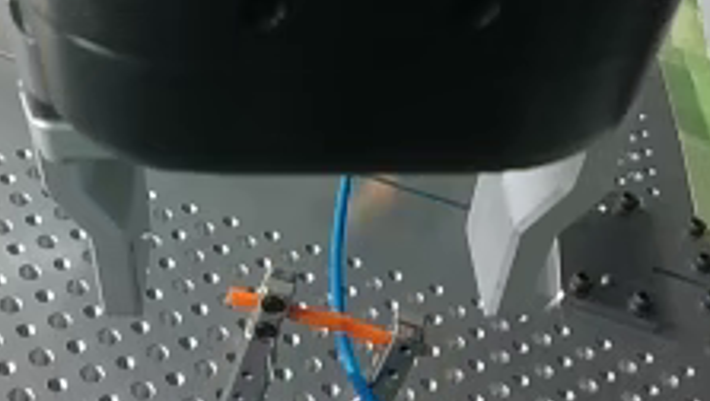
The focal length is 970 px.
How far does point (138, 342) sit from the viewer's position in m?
0.368

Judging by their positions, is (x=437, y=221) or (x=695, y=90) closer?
(x=437, y=221)

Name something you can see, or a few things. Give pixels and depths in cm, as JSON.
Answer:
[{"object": "orange-tabbed fork clip", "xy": [307, 313], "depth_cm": 18.0}]

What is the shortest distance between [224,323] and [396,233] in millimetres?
114

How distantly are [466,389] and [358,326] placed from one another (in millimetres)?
235

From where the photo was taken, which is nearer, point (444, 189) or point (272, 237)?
point (272, 237)

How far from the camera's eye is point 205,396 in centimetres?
35.9

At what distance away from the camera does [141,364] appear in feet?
1.183

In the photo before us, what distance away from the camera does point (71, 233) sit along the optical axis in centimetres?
40.4

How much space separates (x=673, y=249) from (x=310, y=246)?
20.6 cm

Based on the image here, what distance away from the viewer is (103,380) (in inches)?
13.76

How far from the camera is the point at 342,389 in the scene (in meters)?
0.384

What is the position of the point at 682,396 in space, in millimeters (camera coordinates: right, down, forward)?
(145, 87, 447)

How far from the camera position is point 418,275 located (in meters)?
0.453

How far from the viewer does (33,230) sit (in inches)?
15.57

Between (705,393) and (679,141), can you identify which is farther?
(679,141)

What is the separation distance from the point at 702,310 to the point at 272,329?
0.372 meters

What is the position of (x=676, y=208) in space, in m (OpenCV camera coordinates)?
(0.178, 0.005, 0.566)
